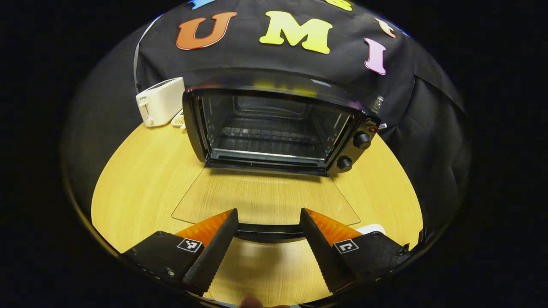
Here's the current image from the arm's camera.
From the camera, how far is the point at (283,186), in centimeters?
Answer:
The point at (283,186) sits about 26.1 centimeters away.
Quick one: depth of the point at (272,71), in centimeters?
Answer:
Looks like 47.4 centimeters.
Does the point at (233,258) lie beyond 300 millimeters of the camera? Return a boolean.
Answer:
False
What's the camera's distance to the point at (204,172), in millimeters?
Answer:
It's 257 millimeters away.
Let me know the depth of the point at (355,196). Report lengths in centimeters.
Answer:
Approximately 25.4 centimeters.
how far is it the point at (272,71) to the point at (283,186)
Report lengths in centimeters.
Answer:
It comes to 52.6 centimeters.
